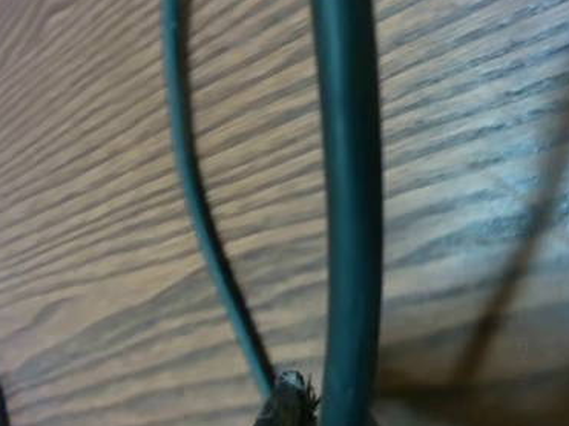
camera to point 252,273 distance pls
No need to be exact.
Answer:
around 12 cm
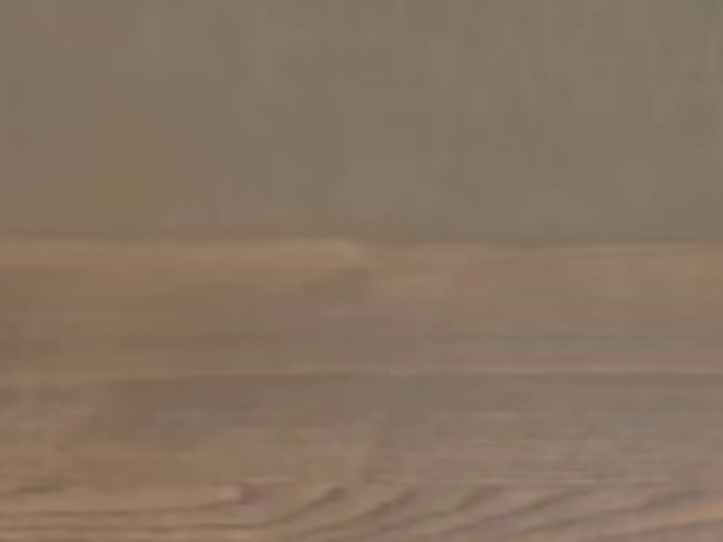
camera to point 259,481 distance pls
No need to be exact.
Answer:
around 41 cm
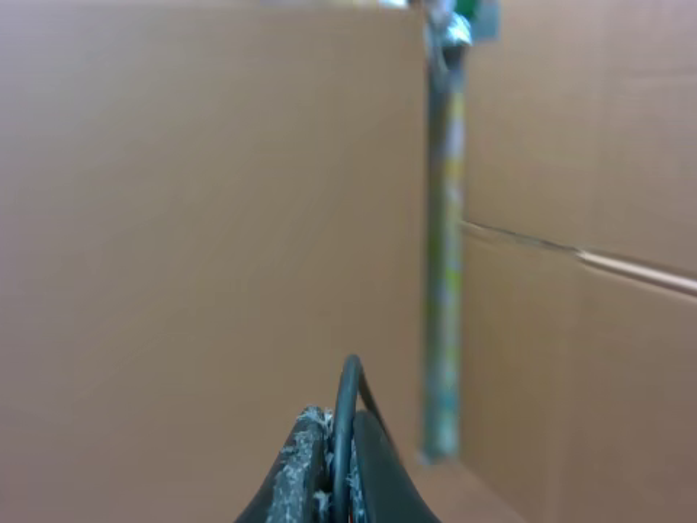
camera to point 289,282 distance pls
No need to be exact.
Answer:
around 62 cm
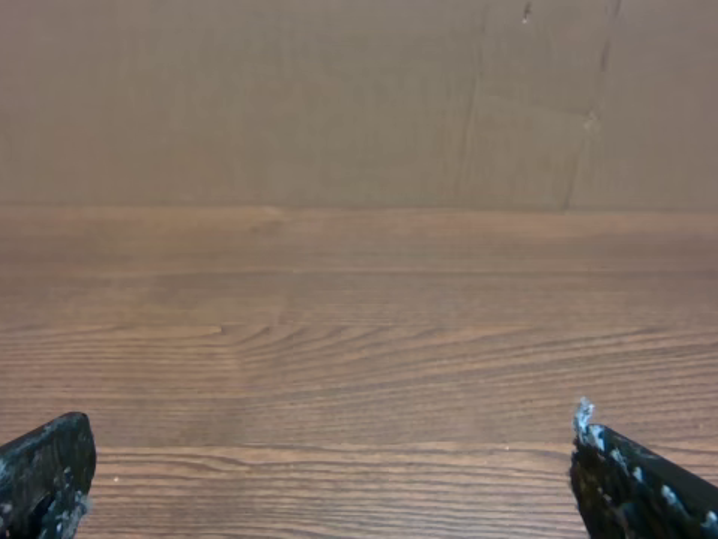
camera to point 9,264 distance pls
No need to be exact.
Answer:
around 47 cm
